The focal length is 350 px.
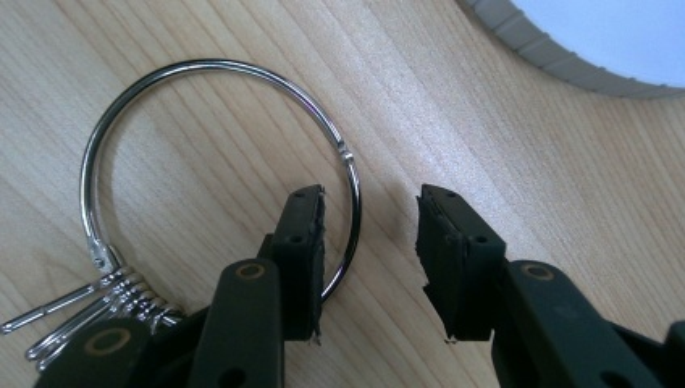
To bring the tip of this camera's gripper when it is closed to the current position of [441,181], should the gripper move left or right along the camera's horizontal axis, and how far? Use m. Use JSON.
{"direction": "right", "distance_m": 0.025}

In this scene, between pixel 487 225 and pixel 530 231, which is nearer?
pixel 487 225

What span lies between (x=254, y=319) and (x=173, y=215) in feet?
0.235

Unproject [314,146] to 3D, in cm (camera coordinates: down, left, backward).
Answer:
(-1.5, 0.9, -11.4)

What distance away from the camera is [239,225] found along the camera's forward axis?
0.380 ft

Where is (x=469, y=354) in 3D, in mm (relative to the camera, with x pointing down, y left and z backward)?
(58, -46, -127)

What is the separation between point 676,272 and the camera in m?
0.128

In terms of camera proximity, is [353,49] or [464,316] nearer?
[464,316]

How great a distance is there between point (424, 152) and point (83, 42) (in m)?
0.112

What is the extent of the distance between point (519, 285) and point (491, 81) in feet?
0.251

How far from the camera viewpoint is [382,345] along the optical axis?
12.4 centimetres

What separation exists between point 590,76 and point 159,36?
135mm

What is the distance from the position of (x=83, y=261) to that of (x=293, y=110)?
0.084 m

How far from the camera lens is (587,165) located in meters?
0.121

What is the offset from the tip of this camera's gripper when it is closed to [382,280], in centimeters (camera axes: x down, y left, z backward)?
(2.3, -0.5, -0.9)

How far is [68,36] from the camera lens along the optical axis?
0.106 metres

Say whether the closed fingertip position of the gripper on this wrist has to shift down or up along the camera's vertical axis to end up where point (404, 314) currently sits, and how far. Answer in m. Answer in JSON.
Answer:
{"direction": "down", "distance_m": 0.036}

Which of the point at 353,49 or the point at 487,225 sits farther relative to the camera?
the point at 353,49

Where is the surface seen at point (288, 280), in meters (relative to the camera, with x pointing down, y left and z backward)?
(0.018, 0.011, -0.072)

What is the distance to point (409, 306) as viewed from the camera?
4.84 inches

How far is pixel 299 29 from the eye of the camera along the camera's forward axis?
0.361 ft

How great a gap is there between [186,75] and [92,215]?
0.054 meters

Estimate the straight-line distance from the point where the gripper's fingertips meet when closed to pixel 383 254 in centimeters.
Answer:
1.7

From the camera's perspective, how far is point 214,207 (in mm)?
115

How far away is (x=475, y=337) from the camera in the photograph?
0.077 m
